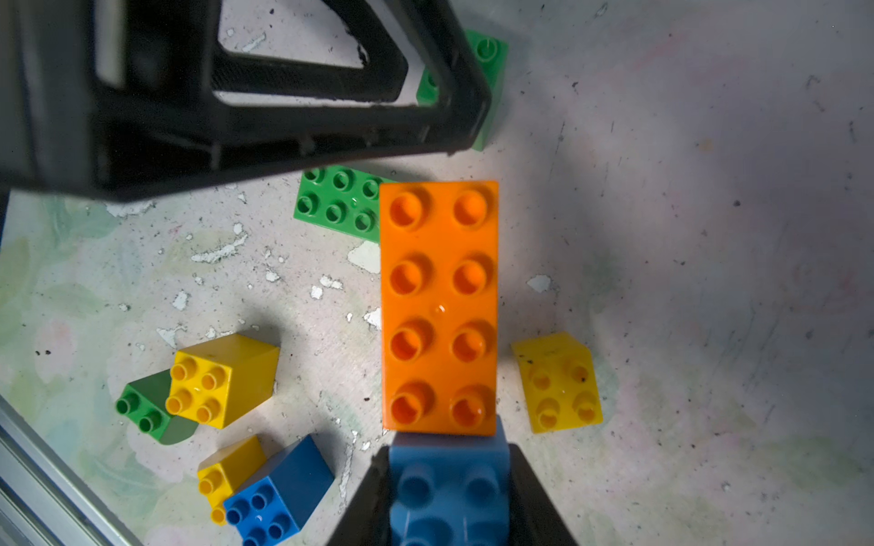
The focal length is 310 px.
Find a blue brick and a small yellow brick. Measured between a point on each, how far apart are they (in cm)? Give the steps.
Blue brick: at (271, 507), depth ≈ 15.7 cm
Small yellow brick: at (556, 368), depth ≈ 13.8 cm
Difference across the image ≈ 15.6 cm
Depth difference = 15.7 - 13.8 = 1.9 cm
Distance = sqrt(difference across the image^2 + depth difference^2) = sqrt(15.6^2 + 1.9^2) = 15.7 cm
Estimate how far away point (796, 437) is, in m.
0.166
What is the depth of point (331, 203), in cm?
16.3
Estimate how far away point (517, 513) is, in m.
0.074
